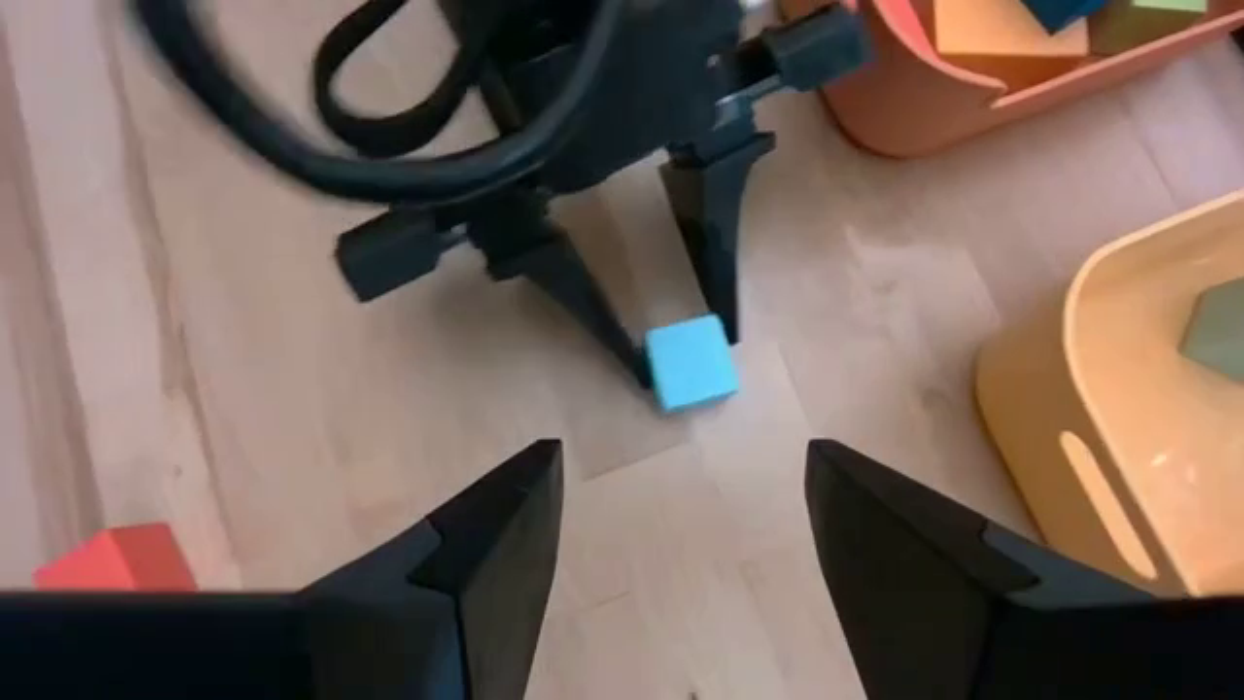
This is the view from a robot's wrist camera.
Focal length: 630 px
the blue block @ (x=685, y=347) how wide

30 millimeters

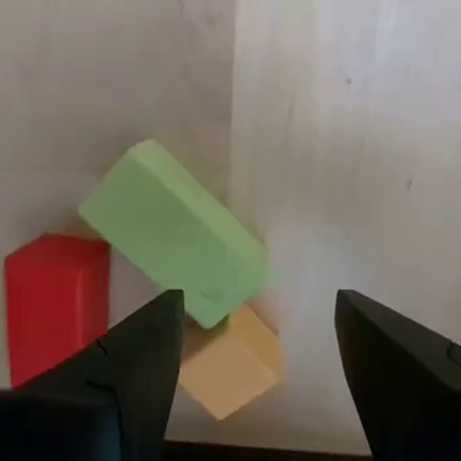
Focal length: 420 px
the tan cube how wide

39 millimeters

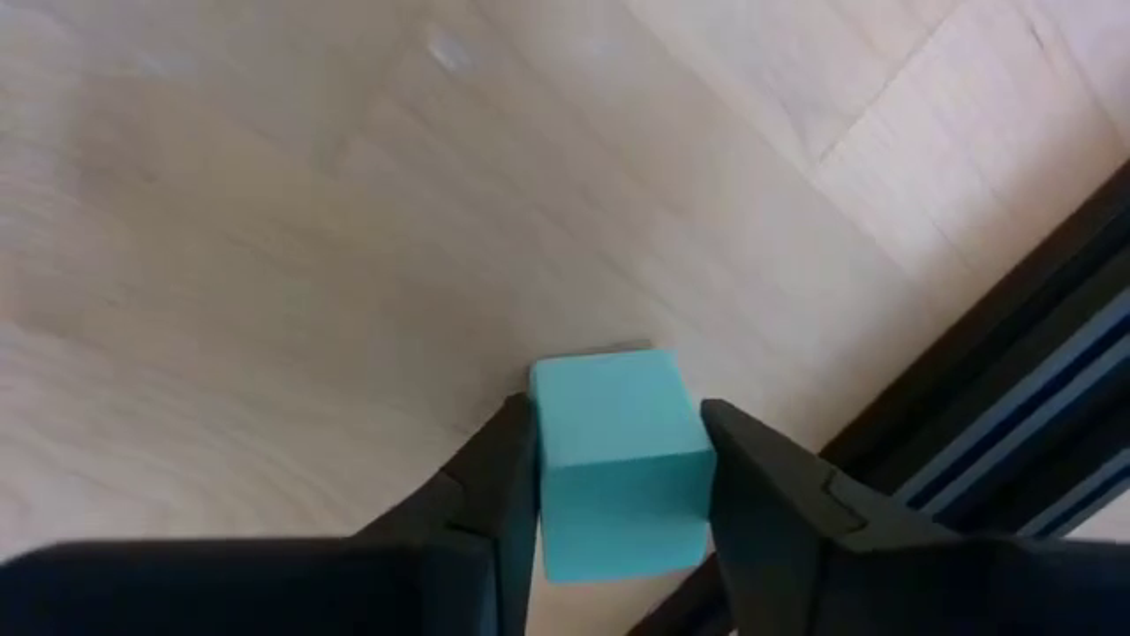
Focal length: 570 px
the light blue block how wide

27 millimeters

